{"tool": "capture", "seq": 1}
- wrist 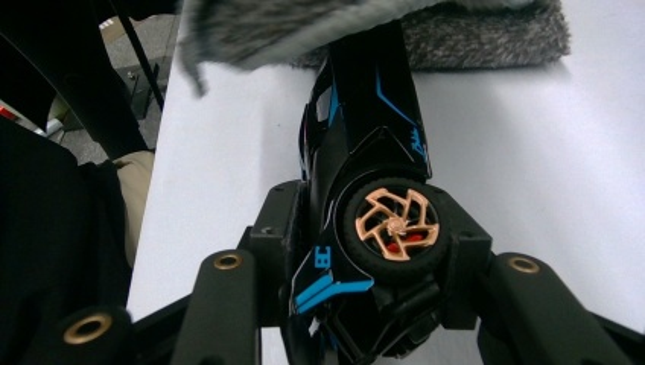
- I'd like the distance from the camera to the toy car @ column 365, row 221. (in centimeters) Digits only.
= 7.5
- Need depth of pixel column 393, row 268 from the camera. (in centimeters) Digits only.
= 6.9
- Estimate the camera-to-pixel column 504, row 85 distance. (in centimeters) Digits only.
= 17.1
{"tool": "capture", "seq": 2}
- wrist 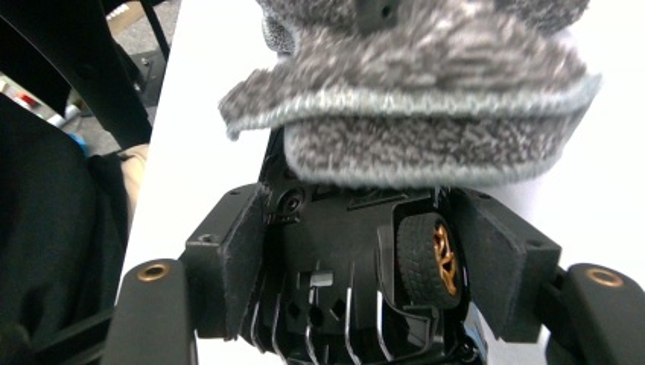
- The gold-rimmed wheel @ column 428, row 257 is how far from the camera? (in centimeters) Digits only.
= 6.9
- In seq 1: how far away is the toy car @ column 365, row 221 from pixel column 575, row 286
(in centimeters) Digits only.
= 9.5
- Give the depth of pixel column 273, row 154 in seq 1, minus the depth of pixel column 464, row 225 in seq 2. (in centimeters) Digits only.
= 8.6
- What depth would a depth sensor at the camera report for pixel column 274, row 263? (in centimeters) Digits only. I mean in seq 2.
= 8.5
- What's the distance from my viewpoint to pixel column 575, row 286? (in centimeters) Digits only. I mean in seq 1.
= 11.7
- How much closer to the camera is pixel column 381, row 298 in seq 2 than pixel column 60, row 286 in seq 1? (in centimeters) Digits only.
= 12.0
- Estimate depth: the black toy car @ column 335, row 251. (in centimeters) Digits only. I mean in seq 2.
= 8.0
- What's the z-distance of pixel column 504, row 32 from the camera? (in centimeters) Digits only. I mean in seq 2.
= 7.0
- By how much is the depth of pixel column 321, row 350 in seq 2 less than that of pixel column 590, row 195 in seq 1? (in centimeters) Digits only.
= 6.0
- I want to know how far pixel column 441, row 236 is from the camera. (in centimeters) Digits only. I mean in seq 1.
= 7.2
